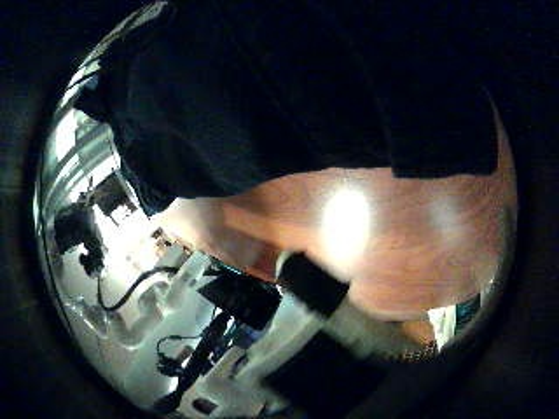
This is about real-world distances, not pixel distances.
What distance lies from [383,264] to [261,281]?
1.705ft

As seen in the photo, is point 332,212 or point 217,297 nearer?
point 332,212

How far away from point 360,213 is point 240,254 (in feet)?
0.61

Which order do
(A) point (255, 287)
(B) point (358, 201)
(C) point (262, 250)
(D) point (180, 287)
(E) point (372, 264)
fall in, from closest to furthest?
(B) point (358, 201), (E) point (372, 264), (C) point (262, 250), (D) point (180, 287), (A) point (255, 287)

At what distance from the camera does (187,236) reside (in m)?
0.31

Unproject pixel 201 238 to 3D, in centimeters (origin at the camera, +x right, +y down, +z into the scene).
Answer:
(-15.3, 6.8, 25.0)

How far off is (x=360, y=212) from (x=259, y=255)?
0.14m

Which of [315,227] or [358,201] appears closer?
[358,201]

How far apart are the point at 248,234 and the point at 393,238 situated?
0.14m

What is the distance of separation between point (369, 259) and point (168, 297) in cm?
66.5

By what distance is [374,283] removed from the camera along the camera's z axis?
0.11 metres

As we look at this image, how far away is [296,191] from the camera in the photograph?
87 millimetres

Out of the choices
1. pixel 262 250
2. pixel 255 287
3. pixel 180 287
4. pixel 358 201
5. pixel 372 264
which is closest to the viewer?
pixel 358 201

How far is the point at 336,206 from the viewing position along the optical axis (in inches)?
3.18

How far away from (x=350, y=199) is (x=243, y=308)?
59.4 cm

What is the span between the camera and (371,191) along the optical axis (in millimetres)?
64

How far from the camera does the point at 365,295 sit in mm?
137

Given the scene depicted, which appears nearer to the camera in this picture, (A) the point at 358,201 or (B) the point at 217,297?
(A) the point at 358,201

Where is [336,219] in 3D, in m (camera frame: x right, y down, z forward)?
(0.043, 0.009, 0.087)

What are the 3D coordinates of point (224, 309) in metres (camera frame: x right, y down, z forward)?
(-0.203, 0.418, 0.422)

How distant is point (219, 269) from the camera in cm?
61.3

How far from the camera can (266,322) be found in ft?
1.29

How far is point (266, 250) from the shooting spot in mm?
157
